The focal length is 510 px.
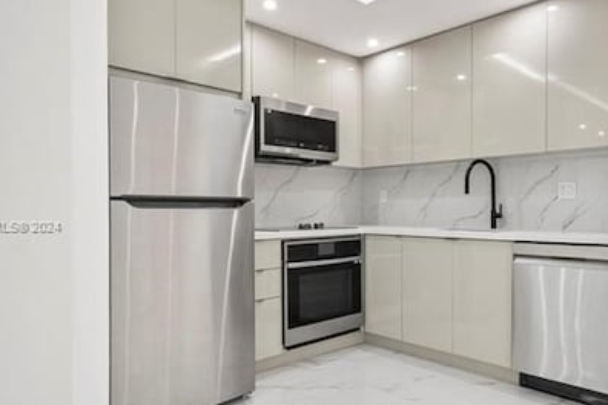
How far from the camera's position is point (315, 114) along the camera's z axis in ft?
11.8

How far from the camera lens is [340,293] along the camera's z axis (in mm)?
3556

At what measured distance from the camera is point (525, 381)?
2749 millimetres

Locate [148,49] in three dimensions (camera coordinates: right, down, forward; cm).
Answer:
(-72, -72, 253)

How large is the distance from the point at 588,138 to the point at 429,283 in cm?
128

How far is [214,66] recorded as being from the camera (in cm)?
276

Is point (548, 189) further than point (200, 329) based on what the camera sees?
Yes

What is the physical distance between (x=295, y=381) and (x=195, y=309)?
902 millimetres

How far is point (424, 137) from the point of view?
369cm

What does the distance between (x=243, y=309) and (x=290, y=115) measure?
1.40 metres

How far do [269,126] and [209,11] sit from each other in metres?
0.81

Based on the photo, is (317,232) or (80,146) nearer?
(80,146)

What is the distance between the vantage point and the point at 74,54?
2.11 m

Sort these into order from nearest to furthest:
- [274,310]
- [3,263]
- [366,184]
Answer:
[3,263] < [274,310] < [366,184]

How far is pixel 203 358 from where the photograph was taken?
2496 millimetres

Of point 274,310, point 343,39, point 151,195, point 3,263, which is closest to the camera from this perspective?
point 3,263

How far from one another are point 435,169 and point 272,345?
6.10 feet

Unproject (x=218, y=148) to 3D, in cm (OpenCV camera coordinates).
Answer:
(-41, -26, 256)

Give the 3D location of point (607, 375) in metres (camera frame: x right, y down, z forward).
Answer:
(1.47, 0.84, 2.30)

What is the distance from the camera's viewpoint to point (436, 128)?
11.8 ft

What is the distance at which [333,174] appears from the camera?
14.0ft

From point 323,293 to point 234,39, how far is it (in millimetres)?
1687
